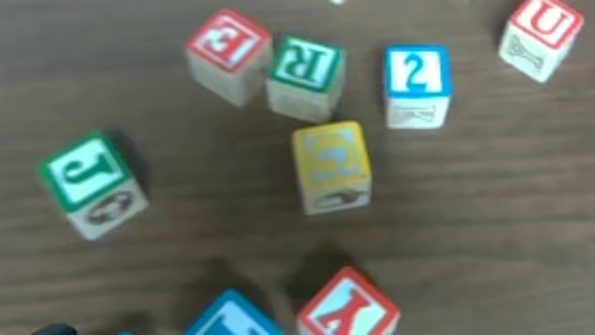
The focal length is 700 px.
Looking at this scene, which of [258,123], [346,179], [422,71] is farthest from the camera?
[258,123]

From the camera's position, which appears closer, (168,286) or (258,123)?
(168,286)

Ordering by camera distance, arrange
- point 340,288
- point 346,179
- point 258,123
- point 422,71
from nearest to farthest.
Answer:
point 340,288 → point 346,179 → point 422,71 → point 258,123

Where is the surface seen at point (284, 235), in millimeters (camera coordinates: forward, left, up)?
(331, 4, -31)

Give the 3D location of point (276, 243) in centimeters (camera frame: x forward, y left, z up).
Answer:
(32.9, 0.8, -3.4)

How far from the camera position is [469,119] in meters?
0.351

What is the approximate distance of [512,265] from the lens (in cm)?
31.7

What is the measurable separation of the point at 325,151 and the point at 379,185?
0.039 m

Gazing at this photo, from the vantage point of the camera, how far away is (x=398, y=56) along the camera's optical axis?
0.334 meters

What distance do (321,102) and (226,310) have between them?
4.15 inches

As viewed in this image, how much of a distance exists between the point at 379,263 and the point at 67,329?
231 mm

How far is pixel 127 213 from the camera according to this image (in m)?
0.336

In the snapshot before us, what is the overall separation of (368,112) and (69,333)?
0.267 meters

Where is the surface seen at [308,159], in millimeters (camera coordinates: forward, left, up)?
(313, -6, 4)

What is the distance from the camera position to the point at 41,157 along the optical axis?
35.5cm

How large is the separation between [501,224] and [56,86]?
0.759 ft

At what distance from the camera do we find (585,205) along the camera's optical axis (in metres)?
0.327

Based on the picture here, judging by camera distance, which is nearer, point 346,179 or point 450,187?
point 346,179

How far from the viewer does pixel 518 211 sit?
328mm

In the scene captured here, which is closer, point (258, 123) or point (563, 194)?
point (563, 194)

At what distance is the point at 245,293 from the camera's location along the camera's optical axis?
32.0cm

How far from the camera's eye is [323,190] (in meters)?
0.309
